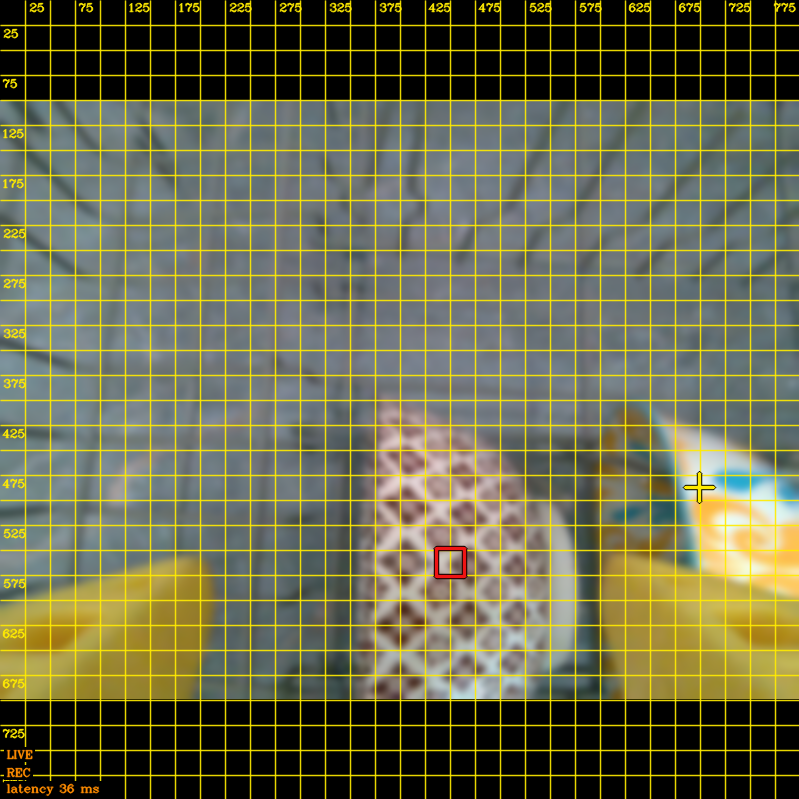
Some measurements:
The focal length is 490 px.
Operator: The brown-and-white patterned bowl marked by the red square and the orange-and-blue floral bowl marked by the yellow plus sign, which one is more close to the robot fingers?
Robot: the brown-and-white patterned bowl
